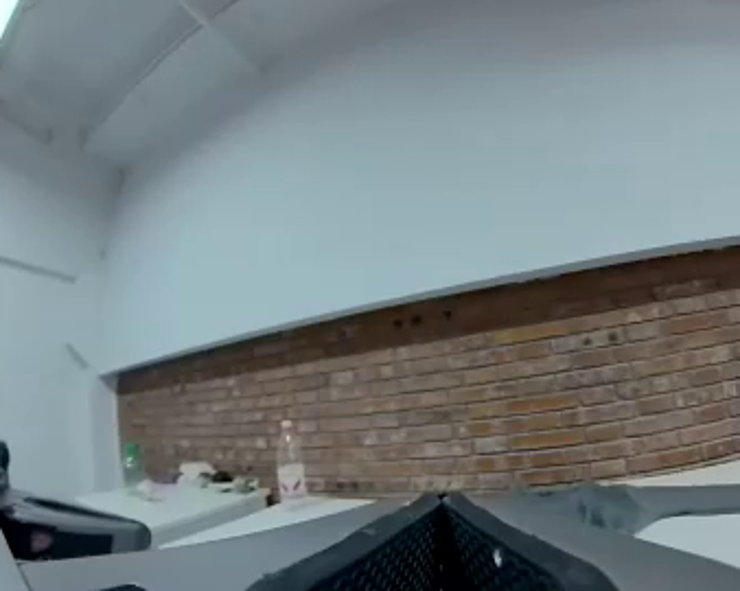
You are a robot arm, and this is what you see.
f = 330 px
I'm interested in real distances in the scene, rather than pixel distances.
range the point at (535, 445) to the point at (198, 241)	6.1 feet
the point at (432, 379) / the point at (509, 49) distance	4.5 feet
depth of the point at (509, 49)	3.7 feet
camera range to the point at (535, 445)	2.9 feet
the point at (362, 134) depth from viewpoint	4.5 feet
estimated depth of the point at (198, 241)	5.8 feet
